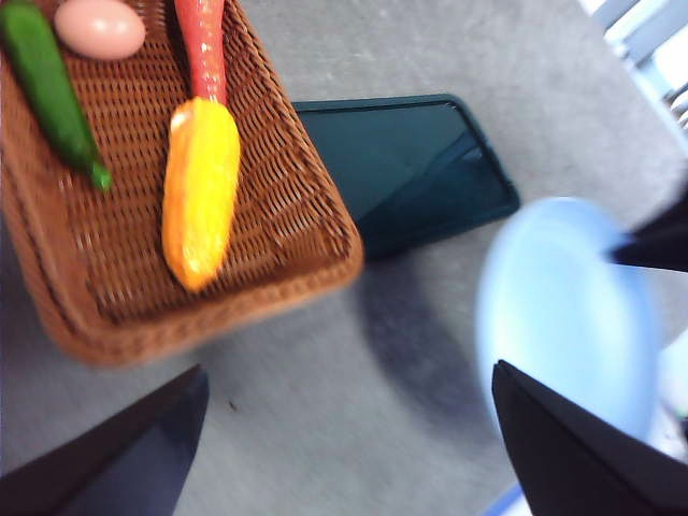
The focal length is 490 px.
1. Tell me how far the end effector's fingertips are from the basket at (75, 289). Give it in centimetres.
21.2 cm.
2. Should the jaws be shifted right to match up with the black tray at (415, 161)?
Yes.
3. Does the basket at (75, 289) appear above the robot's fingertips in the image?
Yes.
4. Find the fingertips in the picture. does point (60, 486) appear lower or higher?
Lower.
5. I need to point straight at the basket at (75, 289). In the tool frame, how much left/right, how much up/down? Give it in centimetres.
Left by 15.3 cm, down by 4.0 cm.
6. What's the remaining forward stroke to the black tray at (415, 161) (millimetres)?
404 mm.
